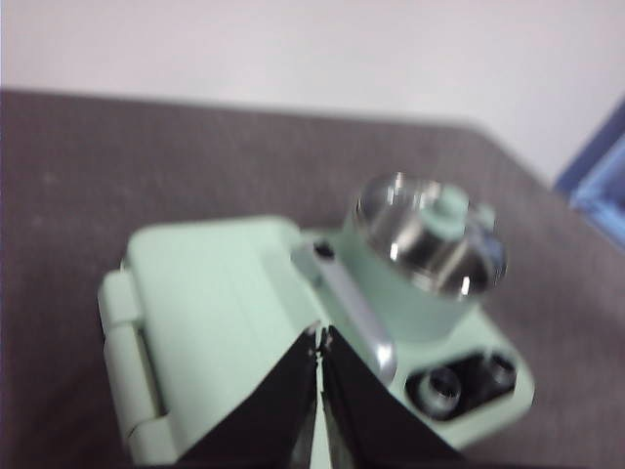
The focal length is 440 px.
[request] The lid at (424, 227) — how far ahead of the fingertips along the approach axis? Tell me briefly.
[reply] About 303 millimeters, forward only.
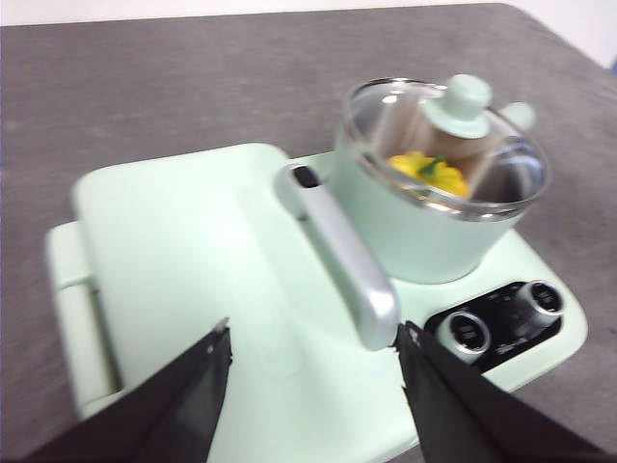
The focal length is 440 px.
[request] The mint-green knob at (457, 113) — how far ahead of the fingertips along the approach axis? Tell me briefly.
[reply] About 212 millimeters, forward only.
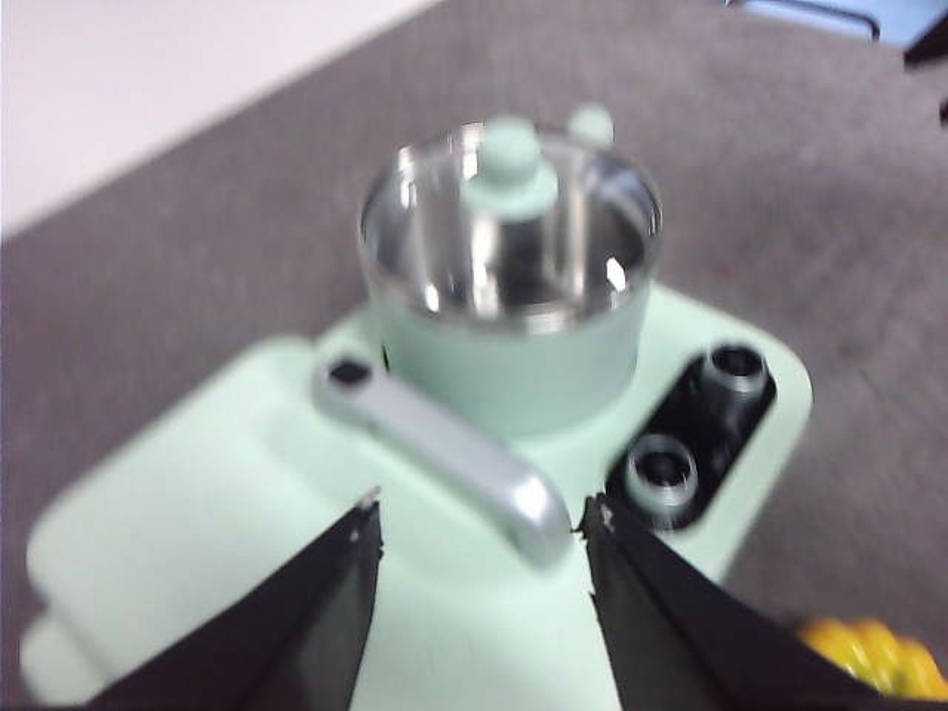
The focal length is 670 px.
[request] The lid at (535, 196) — how far ahead of the fingertips along the approach axis? Tell me briefly.
[reply] About 231 millimeters, forward only.
